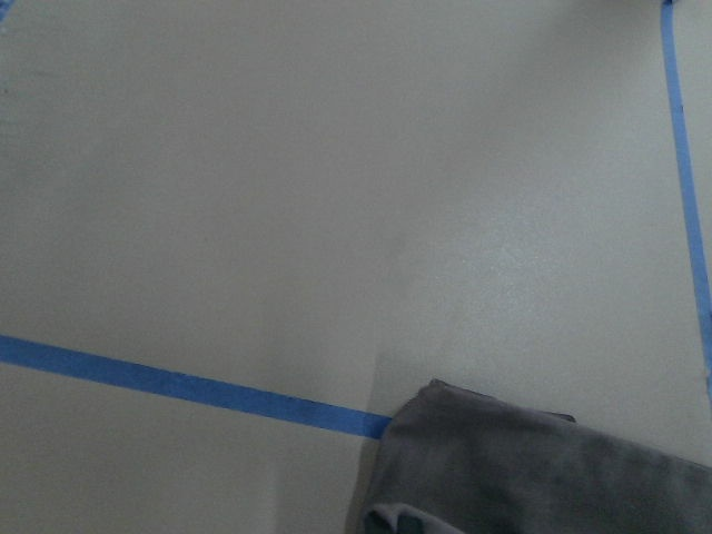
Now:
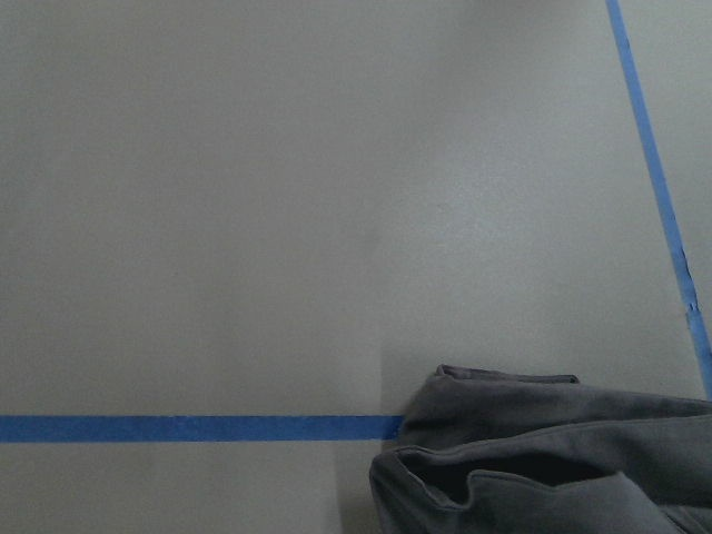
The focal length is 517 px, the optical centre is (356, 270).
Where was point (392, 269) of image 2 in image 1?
[412, 275]
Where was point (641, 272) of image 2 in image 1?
[665, 327]
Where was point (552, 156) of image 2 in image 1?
[590, 199]
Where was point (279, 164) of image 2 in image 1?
[322, 158]
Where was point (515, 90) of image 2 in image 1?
[563, 131]
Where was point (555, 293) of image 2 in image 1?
[573, 330]
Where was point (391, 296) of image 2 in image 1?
[406, 300]
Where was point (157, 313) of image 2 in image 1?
[178, 272]
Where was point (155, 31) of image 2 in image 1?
[230, 21]
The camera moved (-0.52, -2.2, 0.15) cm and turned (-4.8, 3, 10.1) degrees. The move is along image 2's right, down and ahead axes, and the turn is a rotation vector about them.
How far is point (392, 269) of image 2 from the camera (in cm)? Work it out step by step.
In image 1: (412, 275)
Lens distortion: small
Corrected for the turn = (412, 275) rotated by (4.8, -3, -10.1) degrees = (381, 224)
Parallax in y = 224 − 269 = -45 px
Pixels from centre = 224 − 270 = -46 px
Depth = (focal length × move down − pixels from centre × move ahead) / parallax = (517 × (-2.2) − (-46) × 0.15) / (-45) = (-1137.4 − (-6.9)) / (-45) = -1130.5 / (-45) = 25.1 cm
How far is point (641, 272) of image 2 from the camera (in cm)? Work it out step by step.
In image 1: (665, 327)
Lens distortion: small
Corrected for the turn = (665, 327) rotated by (4.8, -3, -10.1) degrees = (630, 232)
Parallax in y = 232 − 272 = -40 px
Pixels from centre = 232 − 270 = -38 px
Depth = (focal length × move down − pixels from centre × move ahead) / parallax = (517 × (-2.2) − (-38) × 0.15) / (-40) = (-1137.4 − (-5.7)) / (-40) = -1131.7 / (-40) = 28.3 cm
